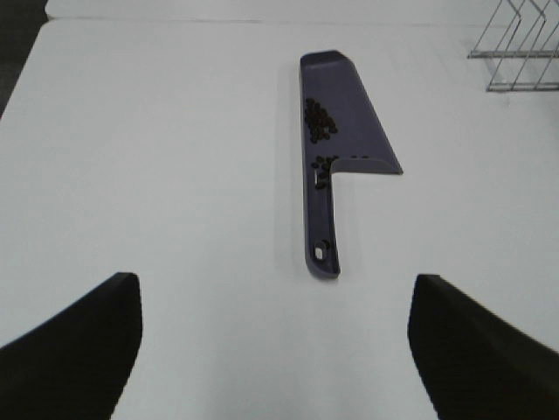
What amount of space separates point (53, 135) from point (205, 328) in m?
0.256

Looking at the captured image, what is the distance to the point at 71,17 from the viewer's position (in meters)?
0.554

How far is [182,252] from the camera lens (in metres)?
0.363

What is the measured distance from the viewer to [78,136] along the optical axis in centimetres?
43.4

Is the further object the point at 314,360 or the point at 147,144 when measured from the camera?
the point at 147,144

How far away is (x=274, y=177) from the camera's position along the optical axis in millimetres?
417

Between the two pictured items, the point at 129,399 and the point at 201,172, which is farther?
the point at 201,172

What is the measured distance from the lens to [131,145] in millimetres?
431

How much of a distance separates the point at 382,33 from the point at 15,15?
1869mm

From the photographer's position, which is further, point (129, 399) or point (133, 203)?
point (133, 203)

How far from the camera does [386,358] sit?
1.047 ft

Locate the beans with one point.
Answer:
[320,121]

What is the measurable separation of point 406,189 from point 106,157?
0.292m

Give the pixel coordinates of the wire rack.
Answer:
(520,52)

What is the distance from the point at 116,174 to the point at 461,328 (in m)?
0.371

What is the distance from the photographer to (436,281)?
113 mm

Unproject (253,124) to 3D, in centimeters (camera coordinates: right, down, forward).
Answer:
(-2.6, -7.0, 45.9)

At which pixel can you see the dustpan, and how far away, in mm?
[344, 105], 467 mm

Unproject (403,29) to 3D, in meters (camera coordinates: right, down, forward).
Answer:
(0.169, -0.216, 0.582)

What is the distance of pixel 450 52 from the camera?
0.555m
